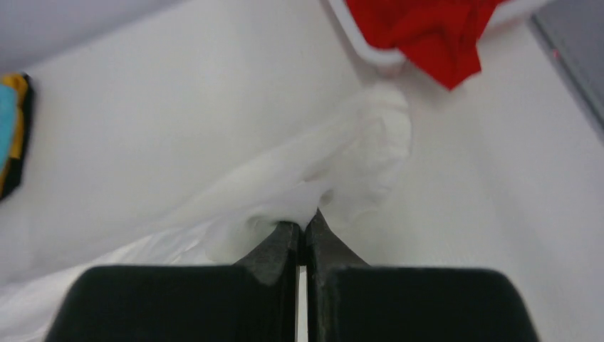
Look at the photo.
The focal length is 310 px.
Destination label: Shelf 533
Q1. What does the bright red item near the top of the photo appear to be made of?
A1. Fabric

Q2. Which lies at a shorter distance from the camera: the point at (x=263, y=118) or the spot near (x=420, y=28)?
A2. the spot near (x=420, y=28)

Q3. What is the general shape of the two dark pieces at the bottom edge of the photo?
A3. Broad and flat, tapering to narrow tips

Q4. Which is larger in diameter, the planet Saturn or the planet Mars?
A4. Saturn is larger in diameter than Mars.

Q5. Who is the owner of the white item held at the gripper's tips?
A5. The photo does not show who owns the white item.

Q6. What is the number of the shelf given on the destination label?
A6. The destination label gives shelf number 533.

